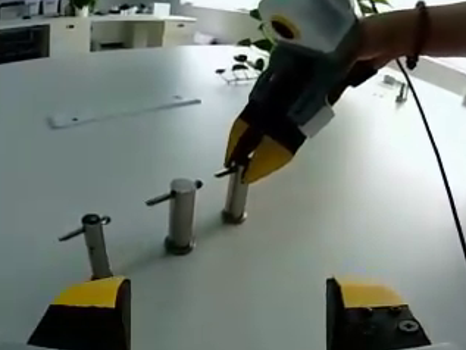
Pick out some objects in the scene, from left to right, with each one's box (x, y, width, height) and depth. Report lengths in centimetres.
- white cabinet: [49, 18, 42, 39]; 249.8 cm
- metal cylinder: [82, 213, 31, 66]; 18.3 cm
- metal cylinder: [165, 178, 36, 76]; 25.0 cm
- metal cylinder: [222, 168, 26, 57]; 29.8 cm

